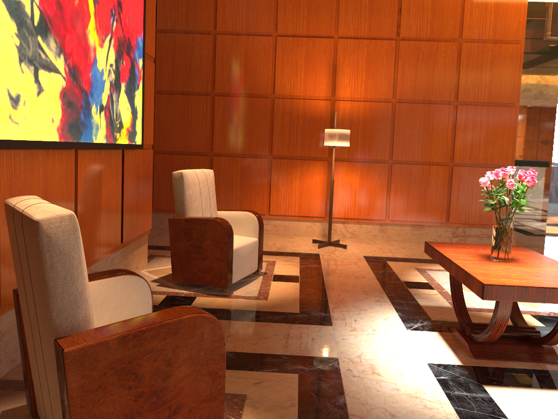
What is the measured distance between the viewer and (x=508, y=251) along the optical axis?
118 inches

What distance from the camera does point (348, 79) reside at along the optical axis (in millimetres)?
6346

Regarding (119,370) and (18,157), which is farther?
(18,157)

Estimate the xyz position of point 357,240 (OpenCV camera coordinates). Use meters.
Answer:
(1.05, 0.68, 6.45)

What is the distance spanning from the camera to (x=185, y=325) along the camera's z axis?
165 cm

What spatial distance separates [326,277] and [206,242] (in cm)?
127

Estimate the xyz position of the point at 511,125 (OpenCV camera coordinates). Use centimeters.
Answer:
(304, -85, 630)

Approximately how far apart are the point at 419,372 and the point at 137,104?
284 centimetres

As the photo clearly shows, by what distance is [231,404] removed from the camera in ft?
7.29

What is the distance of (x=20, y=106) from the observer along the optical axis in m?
2.28

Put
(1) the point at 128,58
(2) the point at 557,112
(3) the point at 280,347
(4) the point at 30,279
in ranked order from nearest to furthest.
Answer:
(4) the point at 30,279 → (3) the point at 280,347 → (1) the point at 128,58 → (2) the point at 557,112

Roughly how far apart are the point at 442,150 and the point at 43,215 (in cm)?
572

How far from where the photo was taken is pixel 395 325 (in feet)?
10.9

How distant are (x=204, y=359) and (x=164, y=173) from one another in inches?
200

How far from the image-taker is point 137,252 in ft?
14.3

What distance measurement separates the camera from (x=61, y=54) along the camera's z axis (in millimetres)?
2642

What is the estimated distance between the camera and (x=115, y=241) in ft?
12.2

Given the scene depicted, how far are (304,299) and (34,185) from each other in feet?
7.08

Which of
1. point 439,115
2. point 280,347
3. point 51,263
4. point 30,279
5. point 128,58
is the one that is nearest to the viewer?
point 51,263

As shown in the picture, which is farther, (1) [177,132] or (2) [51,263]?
(1) [177,132]

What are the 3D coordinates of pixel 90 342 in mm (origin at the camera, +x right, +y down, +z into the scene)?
(-567, 458, 1455)

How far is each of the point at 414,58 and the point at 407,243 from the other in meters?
2.43

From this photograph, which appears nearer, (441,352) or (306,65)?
(441,352)
